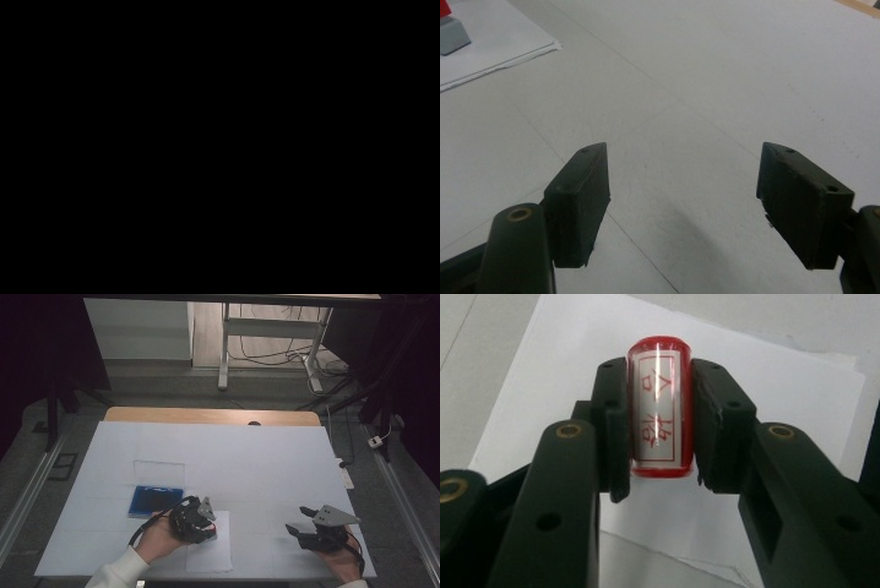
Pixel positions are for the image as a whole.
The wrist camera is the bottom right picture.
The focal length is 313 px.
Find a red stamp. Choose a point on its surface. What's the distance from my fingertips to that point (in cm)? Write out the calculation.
Where the fingertips would meet: pixel (650, 402), depth ≈ 10.8 cm
Red stamp: pixel (660, 411), depth ≈ 10.1 cm
Ahead = object depth - fingertip depth = 10.1 - 10.8 = -0.7 cm
Right of the fingertips ≈ 0.3 cm
Down from the fingertips ≈ 0.3 cm
Distance = sqrt(ahead^2 + right^2 + down^2) = sqrt((-0.7)^2 + 0.3^2 + 0.3^2) = 0.8 cm
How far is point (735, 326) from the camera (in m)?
0.152
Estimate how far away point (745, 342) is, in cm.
14.8
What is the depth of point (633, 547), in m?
0.136
